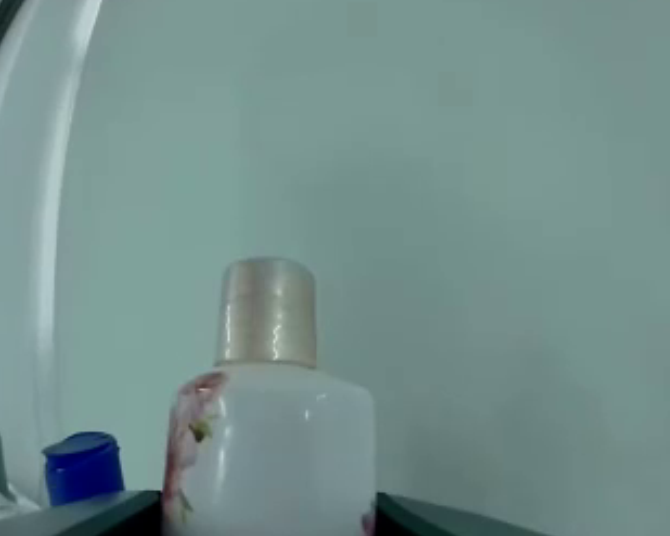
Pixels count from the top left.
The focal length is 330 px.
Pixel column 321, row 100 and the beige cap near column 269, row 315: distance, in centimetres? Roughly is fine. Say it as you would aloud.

twenty-nine centimetres

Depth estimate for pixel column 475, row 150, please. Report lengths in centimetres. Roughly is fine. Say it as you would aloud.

twenty-five centimetres

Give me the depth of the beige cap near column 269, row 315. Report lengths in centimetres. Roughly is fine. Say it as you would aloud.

eight centimetres

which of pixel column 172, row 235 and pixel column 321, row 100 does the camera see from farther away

pixel column 172, row 235

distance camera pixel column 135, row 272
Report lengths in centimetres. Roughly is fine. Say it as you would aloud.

thirty-eight centimetres

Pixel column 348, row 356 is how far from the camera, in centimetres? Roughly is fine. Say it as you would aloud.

twenty-five centimetres

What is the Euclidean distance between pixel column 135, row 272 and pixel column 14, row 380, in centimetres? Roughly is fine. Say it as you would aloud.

thirty-seven centimetres

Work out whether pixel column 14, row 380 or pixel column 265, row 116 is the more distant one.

pixel column 14, row 380

